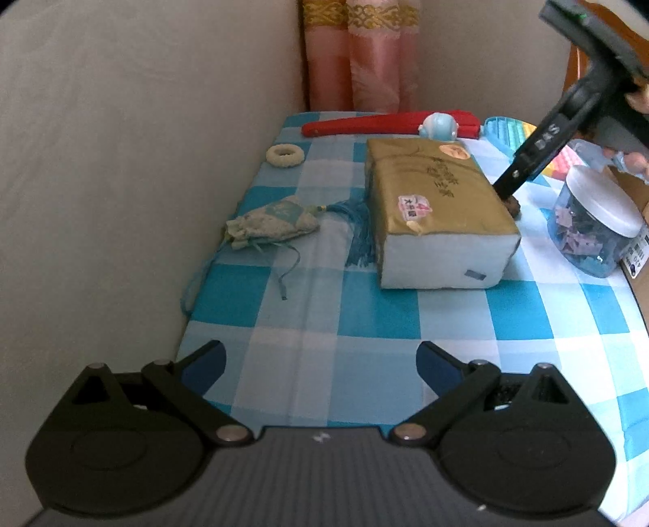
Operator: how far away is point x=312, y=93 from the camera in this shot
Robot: 54.4 centimeters
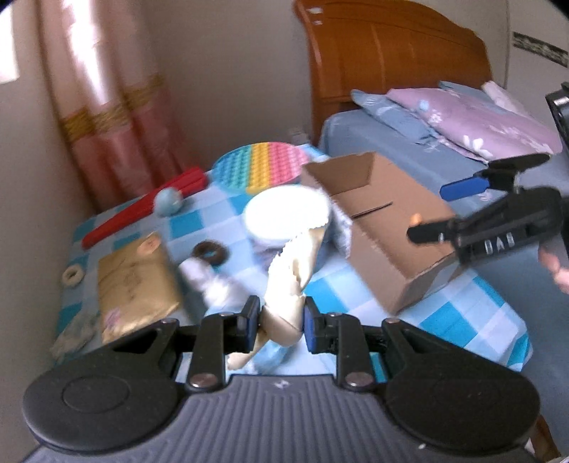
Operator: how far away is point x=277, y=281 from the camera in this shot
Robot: 13.7 centimeters
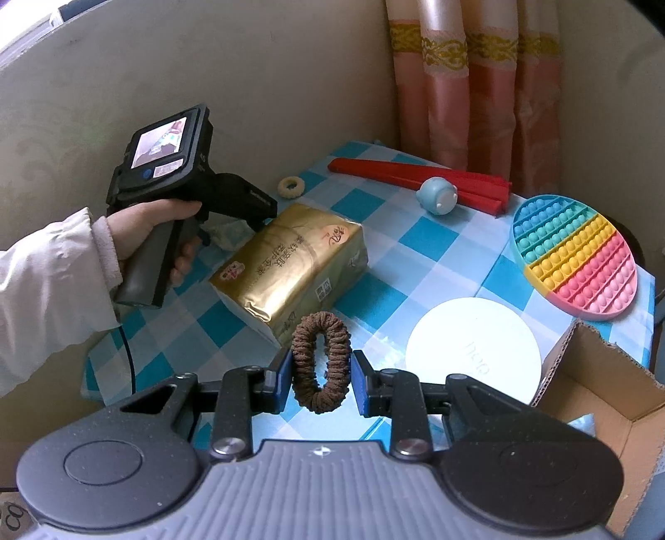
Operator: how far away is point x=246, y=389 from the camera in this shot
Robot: 9.1 centimeters
